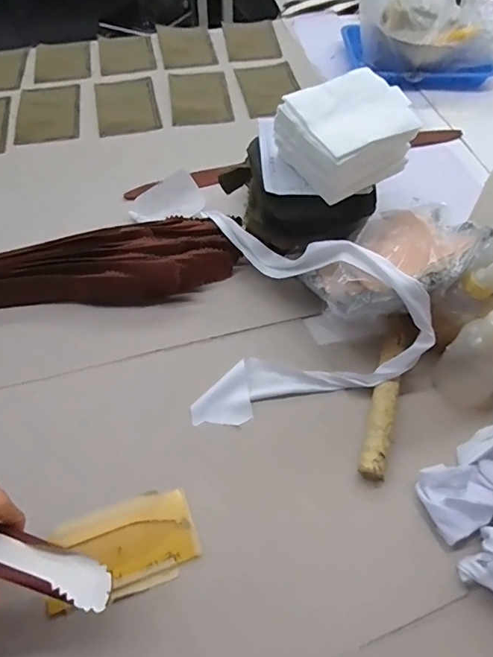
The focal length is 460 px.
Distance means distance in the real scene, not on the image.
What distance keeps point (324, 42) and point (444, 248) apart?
72.4cm

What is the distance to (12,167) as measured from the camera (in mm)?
772

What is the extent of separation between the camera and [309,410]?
1.686ft

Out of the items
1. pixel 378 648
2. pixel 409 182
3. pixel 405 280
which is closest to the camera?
pixel 378 648

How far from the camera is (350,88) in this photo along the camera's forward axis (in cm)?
52.1

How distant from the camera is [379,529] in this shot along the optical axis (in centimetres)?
44.2

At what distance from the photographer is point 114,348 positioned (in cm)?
56.3

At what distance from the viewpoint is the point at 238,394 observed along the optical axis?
522 millimetres

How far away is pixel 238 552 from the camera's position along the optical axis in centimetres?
42.8

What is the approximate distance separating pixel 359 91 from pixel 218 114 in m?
0.414

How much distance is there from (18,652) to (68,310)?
37.0 centimetres

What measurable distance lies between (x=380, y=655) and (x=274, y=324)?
357mm

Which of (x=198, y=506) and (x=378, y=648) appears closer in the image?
(x=378, y=648)

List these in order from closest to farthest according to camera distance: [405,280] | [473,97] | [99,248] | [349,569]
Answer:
[349,569], [405,280], [99,248], [473,97]

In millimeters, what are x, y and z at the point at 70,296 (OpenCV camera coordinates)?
(-231, -42, 599)

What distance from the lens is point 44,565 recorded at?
35.4 centimetres

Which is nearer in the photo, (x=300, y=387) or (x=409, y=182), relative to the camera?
(x=300, y=387)

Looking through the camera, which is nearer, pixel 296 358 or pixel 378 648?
pixel 378 648

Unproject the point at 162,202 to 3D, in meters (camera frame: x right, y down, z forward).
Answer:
(-0.128, -0.191, 0.699)

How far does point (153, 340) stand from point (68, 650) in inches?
12.68

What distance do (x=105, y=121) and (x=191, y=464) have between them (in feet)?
2.166

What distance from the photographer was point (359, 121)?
501 mm

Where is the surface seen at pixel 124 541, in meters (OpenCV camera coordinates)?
(-0.116, 0.202, 0.429)
